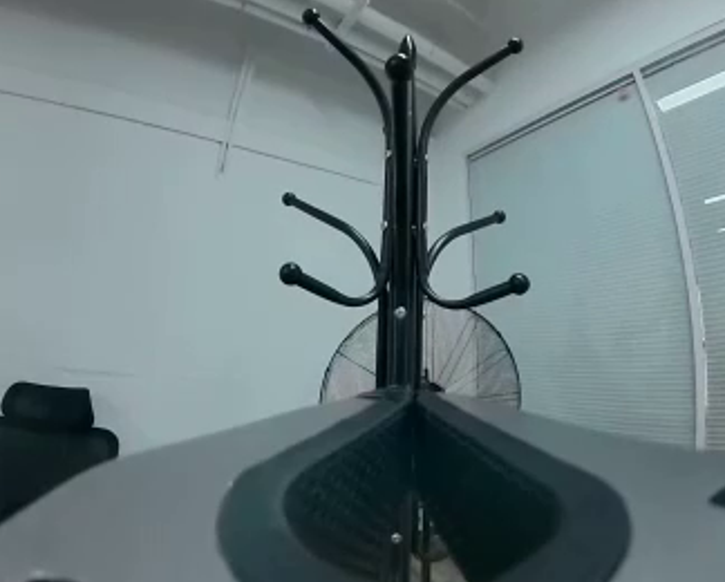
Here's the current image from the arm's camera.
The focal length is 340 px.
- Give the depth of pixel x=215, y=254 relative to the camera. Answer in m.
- 1.461 m
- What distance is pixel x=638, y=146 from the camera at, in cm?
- 102.6 cm
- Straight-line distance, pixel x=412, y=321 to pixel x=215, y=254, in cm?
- 131.8 cm
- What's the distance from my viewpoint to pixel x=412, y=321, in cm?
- 36.4 cm
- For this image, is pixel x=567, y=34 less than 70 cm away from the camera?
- No
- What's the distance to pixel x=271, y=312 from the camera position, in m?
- 1.557 m
